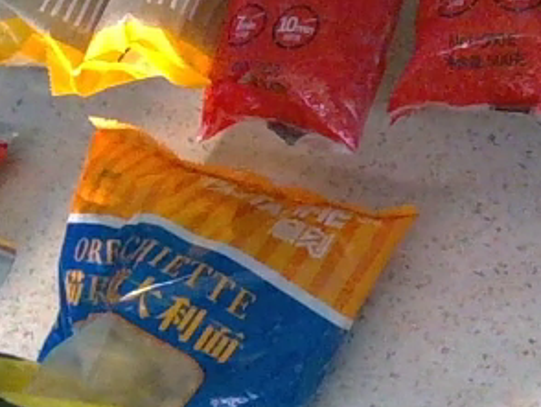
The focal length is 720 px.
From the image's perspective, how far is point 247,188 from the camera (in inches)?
13.90

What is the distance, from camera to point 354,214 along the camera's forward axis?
13.58 inches

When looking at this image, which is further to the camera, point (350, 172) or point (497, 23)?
point (350, 172)

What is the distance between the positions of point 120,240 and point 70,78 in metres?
0.083

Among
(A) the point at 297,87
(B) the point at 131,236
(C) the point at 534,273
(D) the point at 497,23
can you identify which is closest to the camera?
(D) the point at 497,23

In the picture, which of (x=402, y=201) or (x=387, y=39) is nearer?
(x=387, y=39)

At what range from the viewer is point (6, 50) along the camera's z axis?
37.3cm

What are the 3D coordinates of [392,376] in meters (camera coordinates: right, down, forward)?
(0.056, 0.079, 0.325)

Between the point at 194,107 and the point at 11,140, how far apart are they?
0.135 metres

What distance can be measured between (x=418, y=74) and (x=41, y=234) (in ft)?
0.882

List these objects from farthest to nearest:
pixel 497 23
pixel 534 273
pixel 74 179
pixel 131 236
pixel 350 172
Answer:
pixel 74 179, pixel 350 172, pixel 131 236, pixel 534 273, pixel 497 23

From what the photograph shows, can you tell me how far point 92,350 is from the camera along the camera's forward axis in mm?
322

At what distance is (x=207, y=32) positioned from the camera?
1.053 feet

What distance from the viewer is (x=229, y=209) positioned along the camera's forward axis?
1.119 ft

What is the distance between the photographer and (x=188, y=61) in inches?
12.46

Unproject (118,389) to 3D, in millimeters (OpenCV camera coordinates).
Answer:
(-64, 79, 313)

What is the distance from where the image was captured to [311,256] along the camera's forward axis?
1.081ft

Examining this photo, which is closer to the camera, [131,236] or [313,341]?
[313,341]

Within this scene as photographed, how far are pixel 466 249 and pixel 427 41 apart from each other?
108mm

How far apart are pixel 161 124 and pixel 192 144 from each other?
29 mm

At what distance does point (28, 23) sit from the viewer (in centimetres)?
36.0

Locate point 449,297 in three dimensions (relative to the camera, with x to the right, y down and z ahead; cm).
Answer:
(8.3, 4.3, 32.6)

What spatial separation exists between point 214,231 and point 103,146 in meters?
0.078
